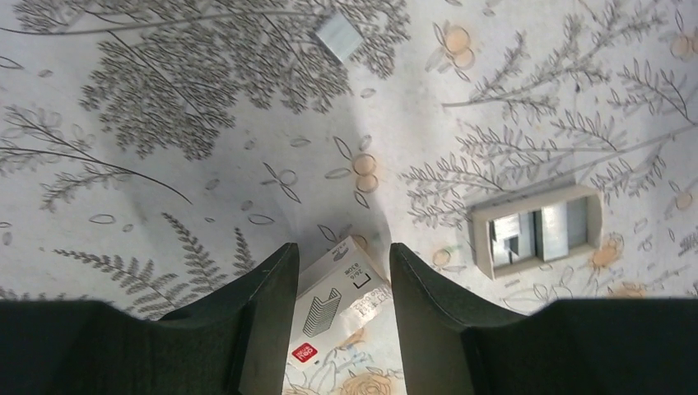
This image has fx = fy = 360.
Does the spot at pixel x=302, y=257 fall at a range of less than 10 cm from the camera?
A) Yes
B) No
=> B
What's the range from the camera to the spot at pixel x=590, y=289?
A) 18.7 cm
B) 30.2 cm
=> A
Looking at this photo, what's the depth of the spot at pixel x=304, y=197?
A) 8.0 cm
B) 4.3 cm
C) 14.7 cm
=> C
Camera-to-spot at pixel x=487, y=64 range?
A) 14.4 cm
B) 5.0 cm
C) 8.5 cm
=> A
Tell me the distance from the viewpoint to the spot at pixel x=79, y=193.
A) 6.5 cm
B) 13.2 cm
C) 3.2 cm
D) 26.7 cm
=> B
From the camera, how far is the spot at pixel x=234, y=250?
A) 4.8 cm
B) 26.1 cm
C) 8.4 cm
D) 14.8 cm
=> D
In this picture, how far from the camera is the spot at pixel x=54, y=235?
A) 7.1 cm
B) 13.5 cm
C) 25.5 cm
=> B
